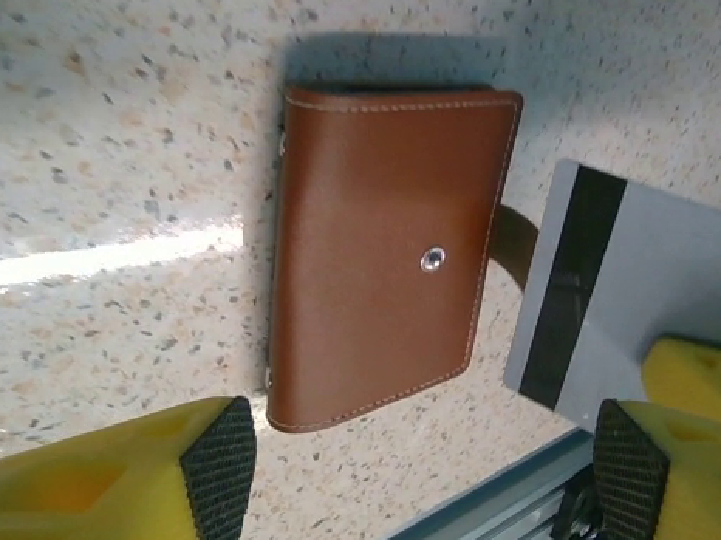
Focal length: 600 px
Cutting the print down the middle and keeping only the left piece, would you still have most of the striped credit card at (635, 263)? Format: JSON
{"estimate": "no"}
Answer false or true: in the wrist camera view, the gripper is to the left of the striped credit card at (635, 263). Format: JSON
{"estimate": "true"}
